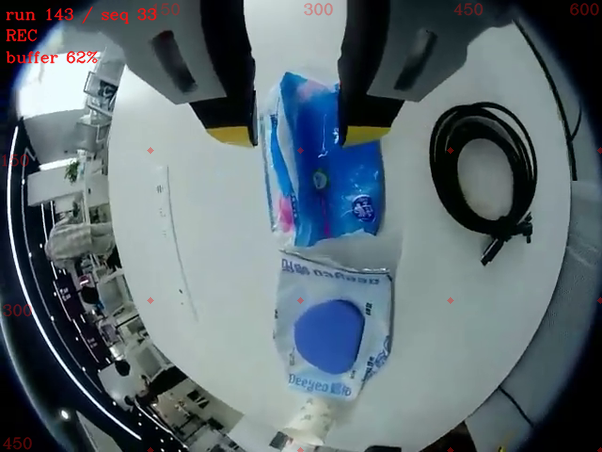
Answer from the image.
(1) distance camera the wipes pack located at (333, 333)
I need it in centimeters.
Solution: It's roughly 20.6 centimetres from the lens.
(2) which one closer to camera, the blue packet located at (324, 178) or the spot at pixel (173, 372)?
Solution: The blue packet located at (324, 178) is closer to the camera.
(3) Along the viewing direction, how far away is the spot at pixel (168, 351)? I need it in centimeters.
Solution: That's 61.7 centimetres.
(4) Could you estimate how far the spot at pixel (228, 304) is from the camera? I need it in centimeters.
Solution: I'd estimate 29.8 centimetres.
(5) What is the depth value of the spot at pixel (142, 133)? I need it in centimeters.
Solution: Its depth is about 33.1 centimetres.
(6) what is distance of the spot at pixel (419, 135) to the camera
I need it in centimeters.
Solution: Roughly 13.8 centimetres.
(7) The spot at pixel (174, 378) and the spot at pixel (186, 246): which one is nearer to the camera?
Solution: Pretty sure it's the spot at pixel (186, 246).
